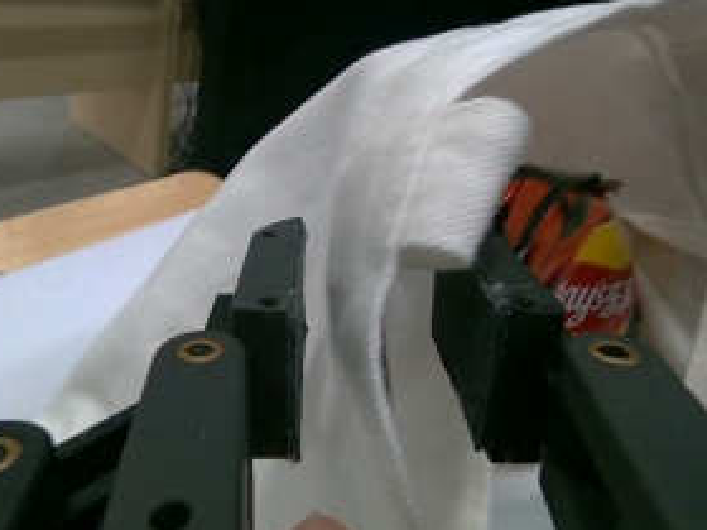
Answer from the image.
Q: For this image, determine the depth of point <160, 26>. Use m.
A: It's about 1.617 m away.
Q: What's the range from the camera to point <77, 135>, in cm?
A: The depth is 202.3 cm.
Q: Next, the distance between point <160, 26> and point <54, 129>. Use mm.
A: Just about 710 mm.
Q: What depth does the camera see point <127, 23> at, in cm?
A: Roughly 152.5 cm from the viewpoint.
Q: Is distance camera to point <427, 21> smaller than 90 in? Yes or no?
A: yes
